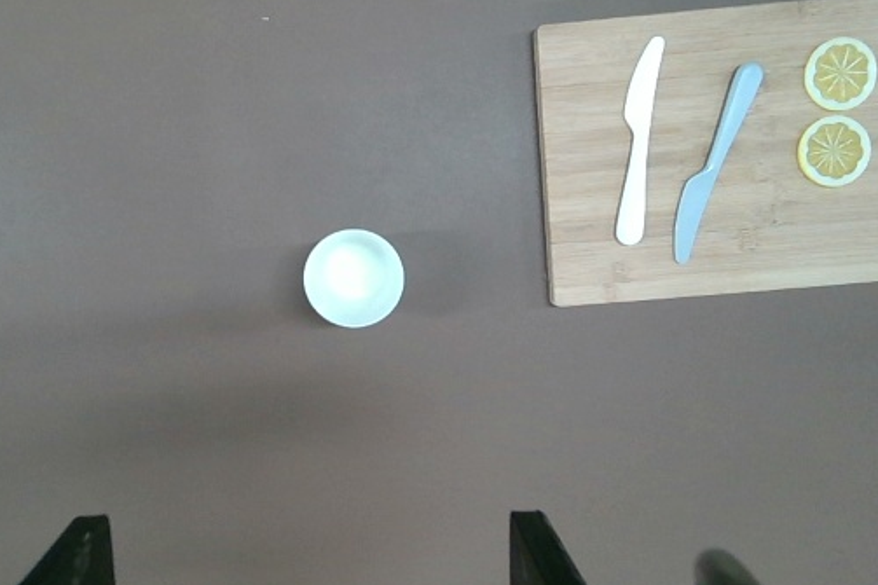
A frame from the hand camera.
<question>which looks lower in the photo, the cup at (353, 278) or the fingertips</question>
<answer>the fingertips</answer>
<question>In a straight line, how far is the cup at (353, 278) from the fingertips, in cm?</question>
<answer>41.2</answer>
